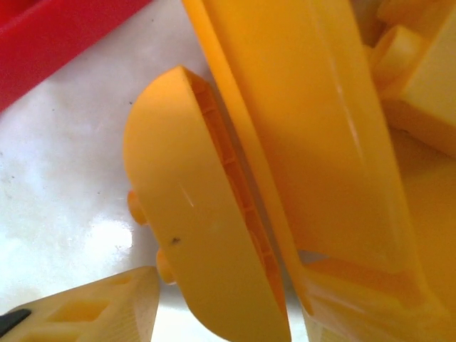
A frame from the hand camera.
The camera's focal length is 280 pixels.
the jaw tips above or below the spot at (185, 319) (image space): above
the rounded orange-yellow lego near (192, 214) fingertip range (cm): 5
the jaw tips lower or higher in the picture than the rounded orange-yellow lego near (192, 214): lower
